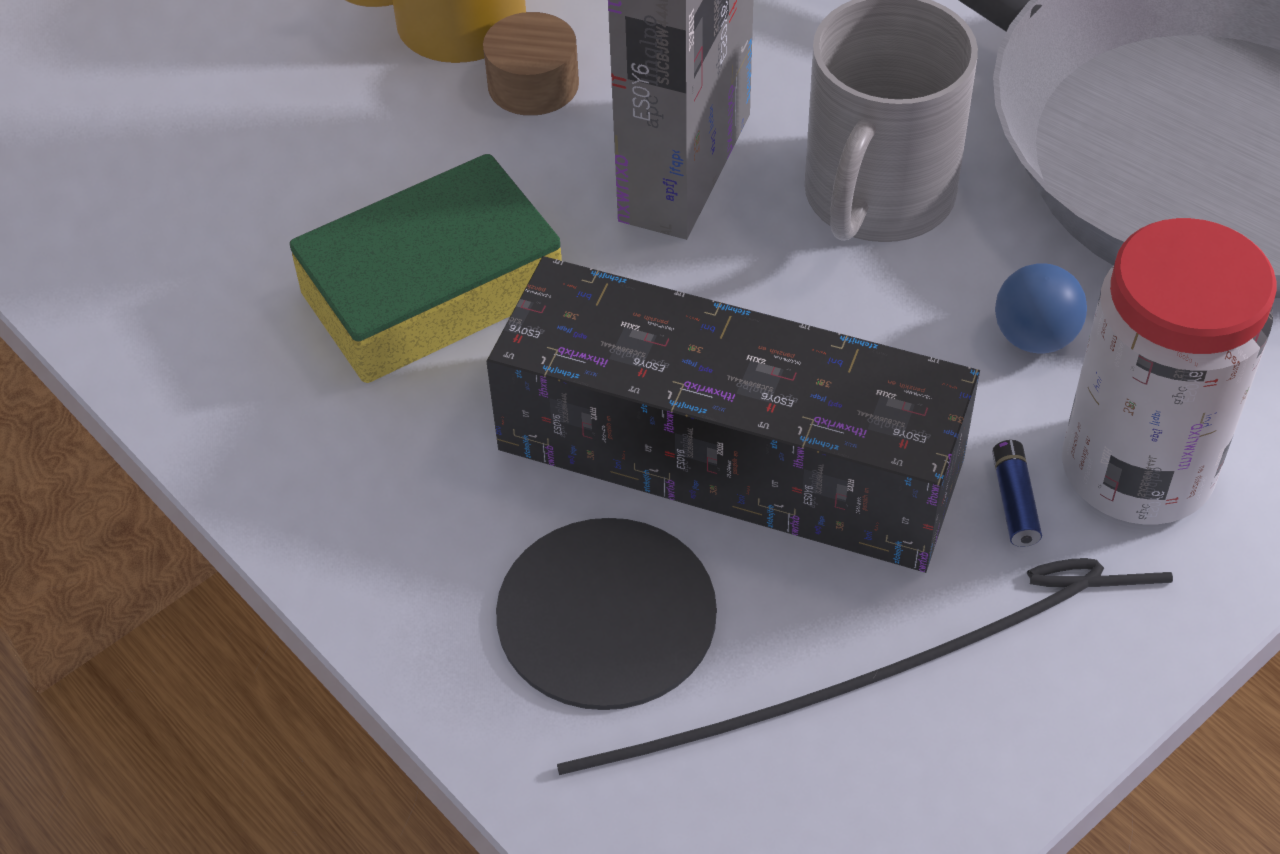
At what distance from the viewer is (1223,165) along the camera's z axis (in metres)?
1.01

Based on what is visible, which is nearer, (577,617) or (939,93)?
(577,617)

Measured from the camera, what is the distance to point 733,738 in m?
0.82

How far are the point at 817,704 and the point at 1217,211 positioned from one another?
1.159ft

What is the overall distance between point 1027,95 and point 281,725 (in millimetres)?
1005

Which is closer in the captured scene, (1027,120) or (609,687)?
(609,687)

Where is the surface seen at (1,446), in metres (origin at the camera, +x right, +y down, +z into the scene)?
(-0.507, 0.015, 1.561)

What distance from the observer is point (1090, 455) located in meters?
0.86

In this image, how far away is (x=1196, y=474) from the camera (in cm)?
85.1

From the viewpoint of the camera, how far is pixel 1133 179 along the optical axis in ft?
3.31

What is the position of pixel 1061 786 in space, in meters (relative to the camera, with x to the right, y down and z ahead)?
(0.173, 0.147, 0.805)

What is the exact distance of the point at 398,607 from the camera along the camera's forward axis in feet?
2.84

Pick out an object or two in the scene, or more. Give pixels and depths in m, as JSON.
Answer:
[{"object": "coaster", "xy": [606, 613], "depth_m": 0.856}, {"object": "ball", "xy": [1041, 308], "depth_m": 0.913}]

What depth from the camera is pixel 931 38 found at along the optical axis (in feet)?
3.20

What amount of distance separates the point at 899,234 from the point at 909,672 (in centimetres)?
25.1

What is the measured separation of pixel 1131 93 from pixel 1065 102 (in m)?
0.04

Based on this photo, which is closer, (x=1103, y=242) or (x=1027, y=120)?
(x=1103, y=242)

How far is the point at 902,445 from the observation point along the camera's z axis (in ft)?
2.72
